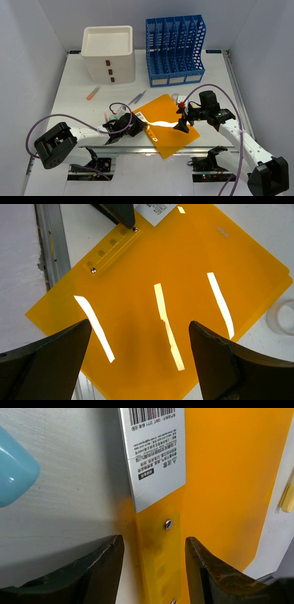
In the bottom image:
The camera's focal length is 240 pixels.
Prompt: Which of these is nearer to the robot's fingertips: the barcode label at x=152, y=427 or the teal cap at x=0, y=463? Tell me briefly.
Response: Looks like the barcode label.

